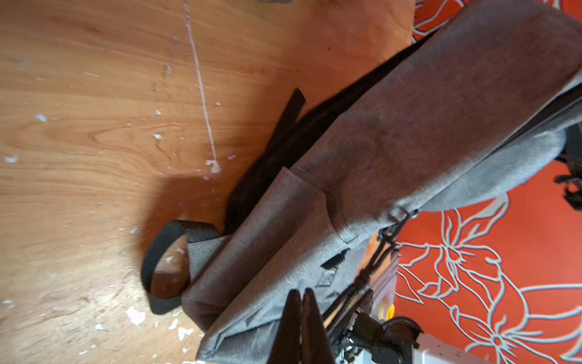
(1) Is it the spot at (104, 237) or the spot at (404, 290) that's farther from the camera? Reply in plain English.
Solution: The spot at (404, 290) is further.
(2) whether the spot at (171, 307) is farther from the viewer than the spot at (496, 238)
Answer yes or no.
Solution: No.
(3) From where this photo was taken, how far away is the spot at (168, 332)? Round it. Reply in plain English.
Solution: The spot at (168, 332) sits about 22 centimetres away.
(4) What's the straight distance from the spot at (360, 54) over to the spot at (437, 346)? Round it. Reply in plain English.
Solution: Looks like 55 centimetres.
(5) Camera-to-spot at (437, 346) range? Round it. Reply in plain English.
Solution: The camera is 44 centimetres from the spot at (437, 346).
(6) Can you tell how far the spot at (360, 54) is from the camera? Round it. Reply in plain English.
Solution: The camera is 39 centimetres from the spot at (360, 54).
